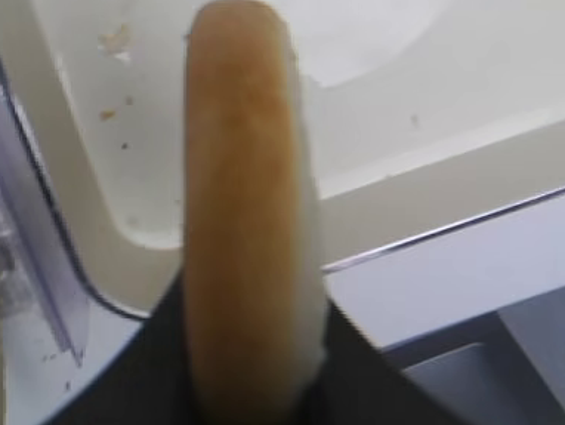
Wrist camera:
Operator: distance from camera to the spot at pixel (553, 322) (inches)? Return JSON.
Robot: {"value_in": 20.3}
Operator: For the log: distance between the spot at pixel (403, 101) and the spot at pixel (272, 385) (inches)? Return JSON.
Robot: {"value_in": 6.5}
Operator: From where this photo was taken, how far away is the spot at pixel (456, 311) (inches)? Return JSON.
Robot: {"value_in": 11.1}
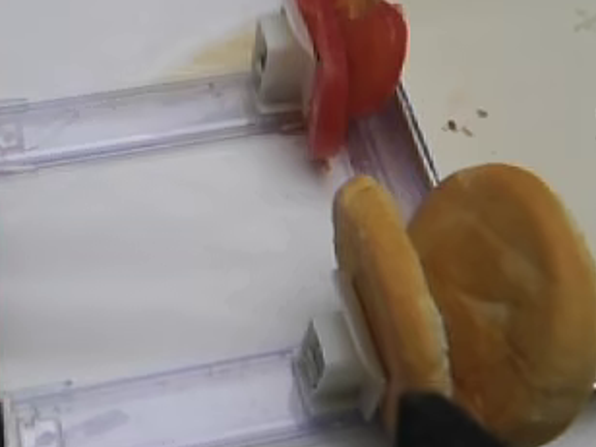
Operator: distance from camera to the spot at pixel (368, 269) (inches)? Return JSON.
Robot: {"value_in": 11.0}
Operator: For the log: distance between the spot at pixel (0, 283) and the spot at pixel (310, 387) (inches)? Return JSON.
Robot: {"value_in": 5.0}
Operator: From where this photo was taken, how far away is the spot at pixel (422, 76) (inches)? Return JSON.
Robot: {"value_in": 17.0}
